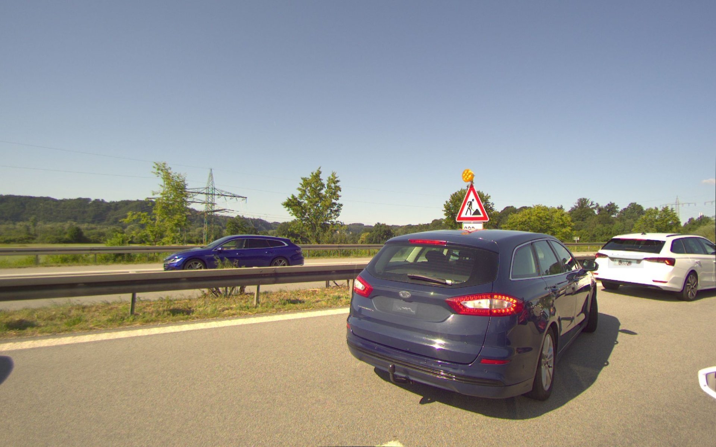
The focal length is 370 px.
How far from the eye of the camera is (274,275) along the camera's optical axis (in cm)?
659

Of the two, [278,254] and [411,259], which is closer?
[411,259]

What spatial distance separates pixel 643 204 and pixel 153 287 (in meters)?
75.8

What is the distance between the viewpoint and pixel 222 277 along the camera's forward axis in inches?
242

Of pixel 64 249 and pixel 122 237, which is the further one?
pixel 122 237

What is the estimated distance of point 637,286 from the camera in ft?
31.5

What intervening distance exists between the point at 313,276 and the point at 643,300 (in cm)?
706

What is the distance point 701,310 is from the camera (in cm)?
685

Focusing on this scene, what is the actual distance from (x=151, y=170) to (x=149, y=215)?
10.5 ft

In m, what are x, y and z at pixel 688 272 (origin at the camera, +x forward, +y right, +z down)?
(8.27, 7.38, 0.99)

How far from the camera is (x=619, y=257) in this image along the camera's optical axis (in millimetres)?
8606

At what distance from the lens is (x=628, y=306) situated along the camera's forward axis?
23.3 feet

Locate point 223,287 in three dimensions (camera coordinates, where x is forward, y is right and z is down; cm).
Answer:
(747, -279, 120)

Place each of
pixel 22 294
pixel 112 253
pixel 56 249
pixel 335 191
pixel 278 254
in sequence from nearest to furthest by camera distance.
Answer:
pixel 22 294, pixel 278 254, pixel 56 249, pixel 112 253, pixel 335 191

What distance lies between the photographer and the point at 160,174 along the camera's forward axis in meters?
21.7

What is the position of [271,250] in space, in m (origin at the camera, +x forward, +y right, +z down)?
(13.26, -3.23, 0.86)

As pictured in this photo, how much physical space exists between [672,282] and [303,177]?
2328 centimetres

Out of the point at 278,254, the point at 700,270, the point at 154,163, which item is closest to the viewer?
the point at 700,270

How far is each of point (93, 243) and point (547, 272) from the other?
18.4 metres

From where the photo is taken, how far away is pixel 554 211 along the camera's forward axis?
4441cm

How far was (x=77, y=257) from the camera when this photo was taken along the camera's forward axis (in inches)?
707

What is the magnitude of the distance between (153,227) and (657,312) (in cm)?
2181

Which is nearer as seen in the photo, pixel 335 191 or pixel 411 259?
pixel 411 259
